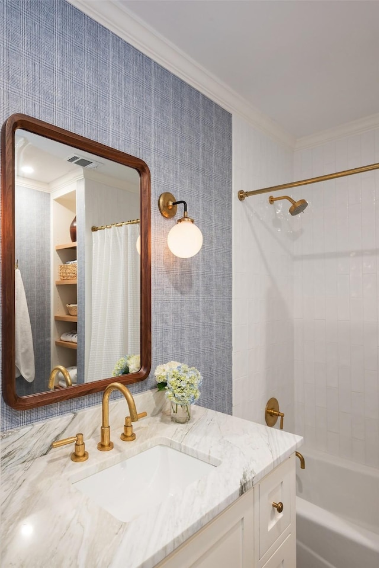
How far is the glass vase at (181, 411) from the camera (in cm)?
141.9
